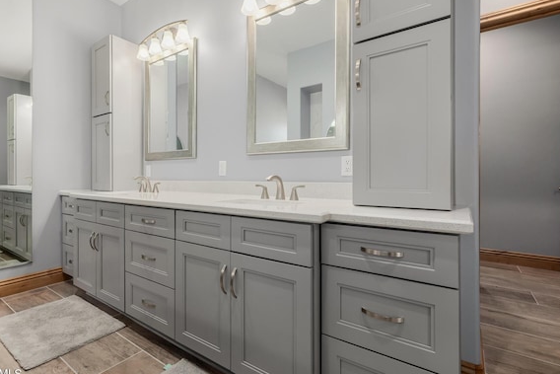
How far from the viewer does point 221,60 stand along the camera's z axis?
2.23 meters

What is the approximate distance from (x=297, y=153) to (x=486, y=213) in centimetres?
279

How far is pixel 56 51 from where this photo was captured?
2.62 m

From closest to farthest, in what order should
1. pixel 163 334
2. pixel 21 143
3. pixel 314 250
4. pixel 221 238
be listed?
1. pixel 314 250
2. pixel 221 238
3. pixel 163 334
4. pixel 21 143

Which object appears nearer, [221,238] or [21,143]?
[221,238]

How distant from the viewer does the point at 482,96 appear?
3.49 meters

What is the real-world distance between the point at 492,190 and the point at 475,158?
8.60 feet

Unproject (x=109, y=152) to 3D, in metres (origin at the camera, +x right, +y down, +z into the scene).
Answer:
(-1.58, -0.32, 2.66)

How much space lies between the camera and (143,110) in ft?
9.45

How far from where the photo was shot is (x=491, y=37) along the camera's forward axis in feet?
11.0

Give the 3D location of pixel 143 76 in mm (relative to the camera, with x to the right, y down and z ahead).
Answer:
(-1358, -1097, 2855)

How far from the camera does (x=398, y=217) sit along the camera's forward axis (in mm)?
1003

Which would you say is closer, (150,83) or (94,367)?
(94,367)

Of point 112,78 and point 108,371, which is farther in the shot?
point 112,78

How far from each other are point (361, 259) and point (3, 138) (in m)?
2.91

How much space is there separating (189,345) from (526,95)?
13.0 ft

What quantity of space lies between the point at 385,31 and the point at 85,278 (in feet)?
8.43

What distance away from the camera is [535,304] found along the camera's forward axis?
2.33 m

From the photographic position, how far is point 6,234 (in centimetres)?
242

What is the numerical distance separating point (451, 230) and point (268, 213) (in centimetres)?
63

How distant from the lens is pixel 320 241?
1.16 m

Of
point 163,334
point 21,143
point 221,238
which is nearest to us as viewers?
point 221,238

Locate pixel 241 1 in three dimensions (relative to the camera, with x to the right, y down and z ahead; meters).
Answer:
(-0.29, -1.34, 2.11)
